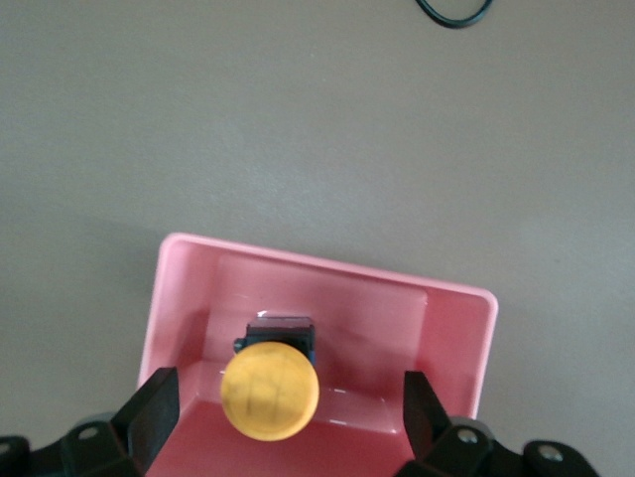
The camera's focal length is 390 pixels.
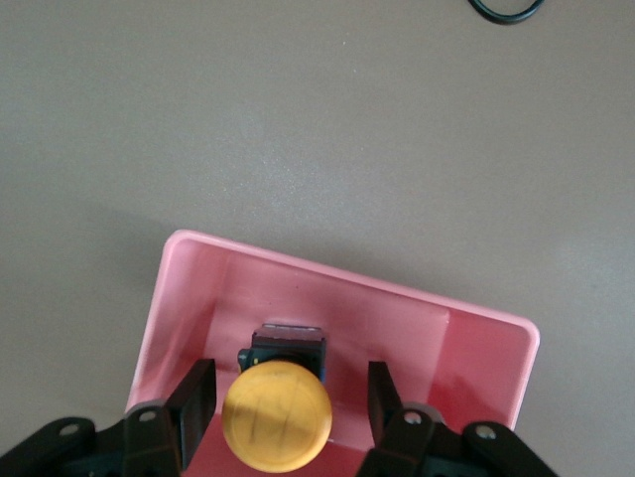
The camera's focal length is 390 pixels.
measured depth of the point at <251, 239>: 0.211 meters
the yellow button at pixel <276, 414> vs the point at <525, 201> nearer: The yellow button at pixel <276, 414>
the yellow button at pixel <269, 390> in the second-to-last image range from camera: 0.147 meters
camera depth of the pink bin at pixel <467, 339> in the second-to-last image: 0.178 meters
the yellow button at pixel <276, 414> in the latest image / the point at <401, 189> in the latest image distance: 0.133 meters
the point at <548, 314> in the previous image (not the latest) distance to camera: 0.233 meters
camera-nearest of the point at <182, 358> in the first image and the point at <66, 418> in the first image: The point at <182, 358> in the first image
